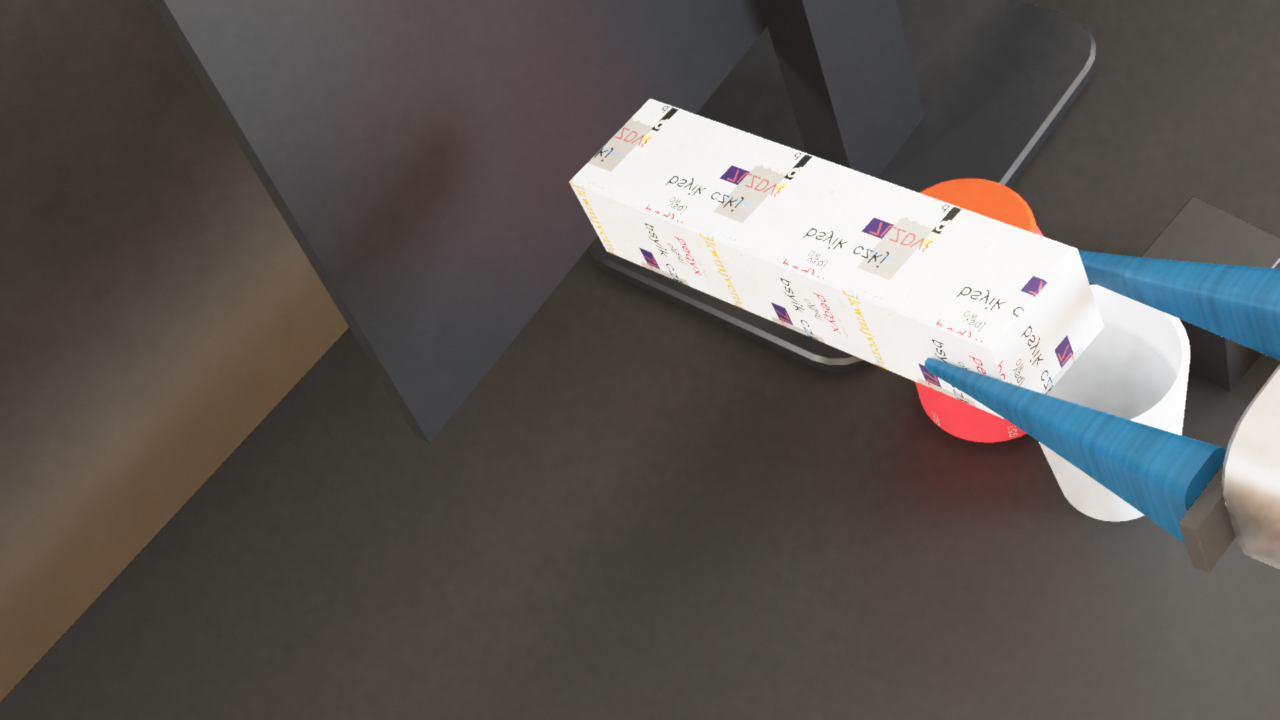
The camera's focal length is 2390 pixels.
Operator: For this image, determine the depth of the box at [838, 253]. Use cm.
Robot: Approx. 74.9 cm.
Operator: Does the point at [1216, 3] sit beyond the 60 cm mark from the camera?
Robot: Yes.
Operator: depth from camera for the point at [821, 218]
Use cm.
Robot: Approx. 76.3 cm.
